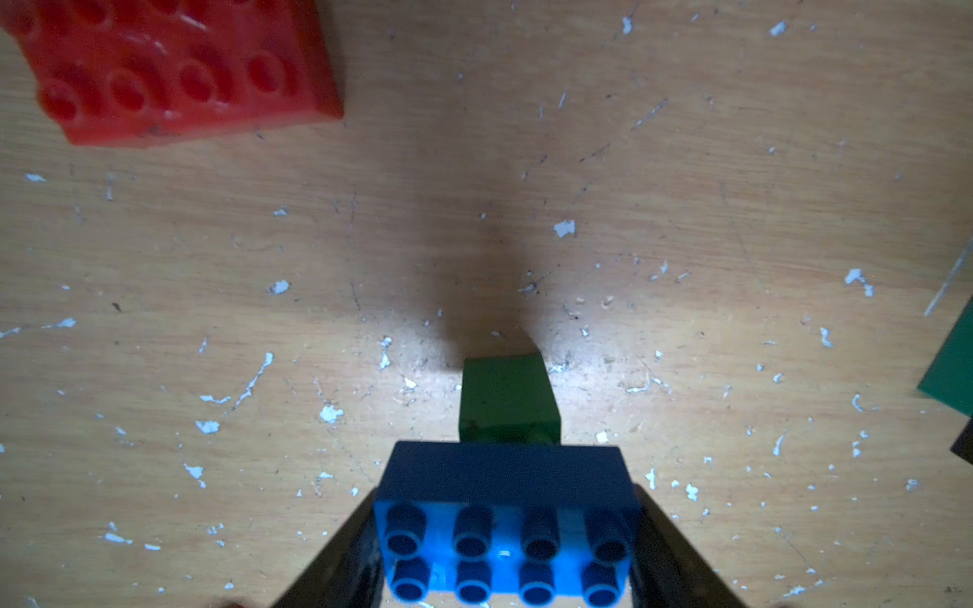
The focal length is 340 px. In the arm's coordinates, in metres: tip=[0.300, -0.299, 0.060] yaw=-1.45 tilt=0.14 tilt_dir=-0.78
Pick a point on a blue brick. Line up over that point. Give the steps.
Blue brick: at (498, 518)
Going straight down, the gripper lands at: (498, 501)
Gap right in the image ~ -0.001 m
Gap up in the image ~ 0.009 m (measured parallel to the ground, though from here the point appears below the landing spot)
Image right, in the arm's axes = (cos(yaw), sin(yaw)) = (cos(-1.45), sin(-1.45)) = (0.121, -0.993)
Image up, in the arm's axes = (-sin(yaw), cos(yaw)) = (0.993, 0.121)
Move = gap right * image right + gap up * image up = -0.001 * (0.121, -0.993) + 0.009 * (0.993, 0.121) = (0.009, 0.002) m
Target = tip + move = (0.300, -0.299) + (0.009, 0.002) = (0.309, -0.297) m
Distance to move = sqrt(0.009**2 + 0.002**2) = 0.009 m
Lined up before the move (within 0.02 m)? 0.009 < 0.02, so yes
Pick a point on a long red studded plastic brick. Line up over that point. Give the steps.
Long red studded plastic brick: at (150, 72)
Going straight down, the gripper lands at: (498, 501)
Gap right in the image ~ -0.080 m
Gap up in the image ~ 0.101 m
Image right, in the arm's axes = (cos(yaw), sin(yaw)) = (cos(-1.45), sin(-1.45)) = (0.121, -0.993)
Image up, in the arm's axes = (-sin(yaw), cos(yaw)) = (0.993, 0.121)
Move = gap right * image right + gap up * image up = -0.080 * (0.121, -0.993) + 0.101 * (0.993, 0.121) = (0.091, 0.092) m
Target = tip + move = (0.300, -0.299) + (0.091, 0.092) = (0.391, -0.207) m
Distance to move = sqrt(0.091**2 + 0.092**2) = 0.129 m
Lined up before the move (within 0.02 m)? 0.129 >= 0.02, so no
